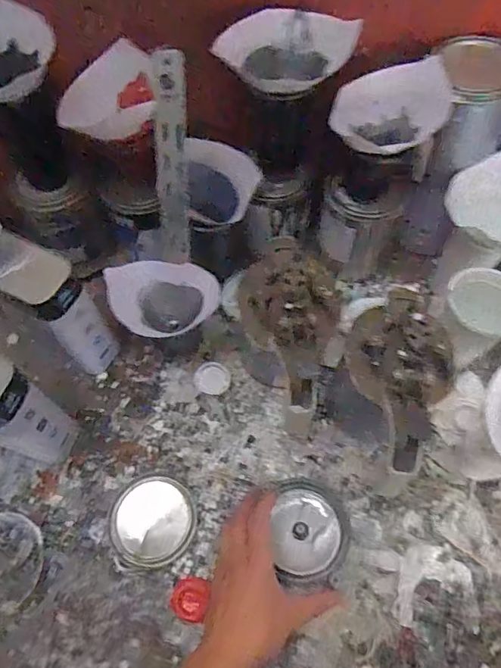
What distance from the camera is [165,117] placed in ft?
1.643

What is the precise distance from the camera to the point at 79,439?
1.947 ft

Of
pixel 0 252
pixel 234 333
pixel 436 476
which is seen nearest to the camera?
pixel 0 252

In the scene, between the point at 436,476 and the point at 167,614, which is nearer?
the point at 167,614

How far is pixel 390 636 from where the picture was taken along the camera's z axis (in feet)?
1.629

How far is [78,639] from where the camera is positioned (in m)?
0.498

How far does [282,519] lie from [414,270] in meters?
0.388

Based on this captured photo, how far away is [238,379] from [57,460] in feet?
0.783

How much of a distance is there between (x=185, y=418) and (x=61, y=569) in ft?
0.682

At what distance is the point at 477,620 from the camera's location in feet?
1.655

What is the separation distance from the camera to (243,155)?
56.5 centimetres

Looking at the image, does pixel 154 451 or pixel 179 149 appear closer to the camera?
pixel 179 149

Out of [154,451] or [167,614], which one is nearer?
[167,614]

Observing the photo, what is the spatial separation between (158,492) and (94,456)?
9.4 centimetres

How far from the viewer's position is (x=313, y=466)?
569 mm

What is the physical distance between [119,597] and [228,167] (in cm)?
48.5

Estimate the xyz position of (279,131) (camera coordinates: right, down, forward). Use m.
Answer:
(0.035, -0.240, 0.578)

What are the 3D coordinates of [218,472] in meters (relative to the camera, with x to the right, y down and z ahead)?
(-0.038, 0.163, 0.572)

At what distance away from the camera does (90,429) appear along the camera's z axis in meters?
0.600

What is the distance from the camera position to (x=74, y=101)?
52.9 centimetres

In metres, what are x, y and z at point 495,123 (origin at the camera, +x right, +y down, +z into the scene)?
(0.281, -0.242, 0.559)

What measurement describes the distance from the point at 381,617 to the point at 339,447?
0.583 feet

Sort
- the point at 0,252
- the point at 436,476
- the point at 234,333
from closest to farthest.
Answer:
1. the point at 0,252
2. the point at 436,476
3. the point at 234,333
